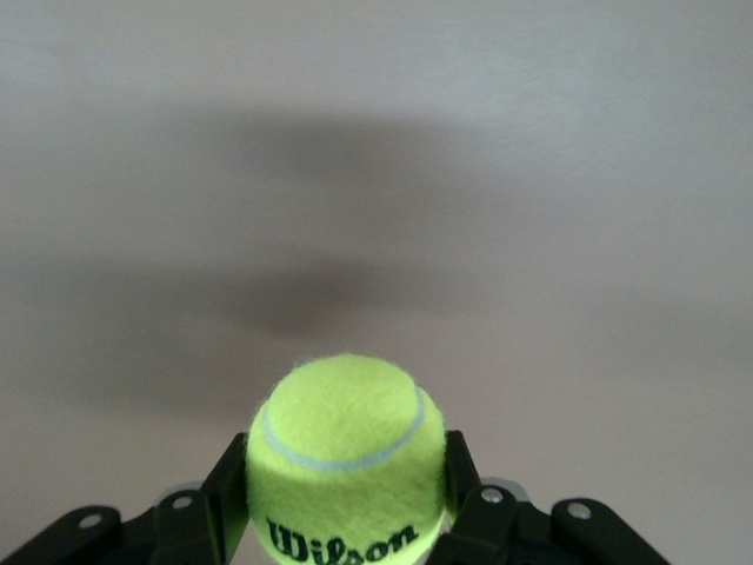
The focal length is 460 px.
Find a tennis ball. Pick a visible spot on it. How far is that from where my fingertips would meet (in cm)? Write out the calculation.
Where the fingertips would meet: pixel (349, 450), depth ≈ 16.4 cm
Tennis ball: pixel (346, 446), depth ≈ 12.0 cm
Ahead = object depth - fingertip depth = 12.0 - 16.4 = -4.4 cm
Right of the fingertips ≈ 0.2 cm
Down from the fingertips ≈ -1.7 cm
Straight-line distance = √(ahead² + right² + down²) = √((-4.4)² + 0.2² + (-1.7)²) = 4.7 cm
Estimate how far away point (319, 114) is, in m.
0.292
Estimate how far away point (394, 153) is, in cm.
29.6
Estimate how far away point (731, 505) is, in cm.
36.2
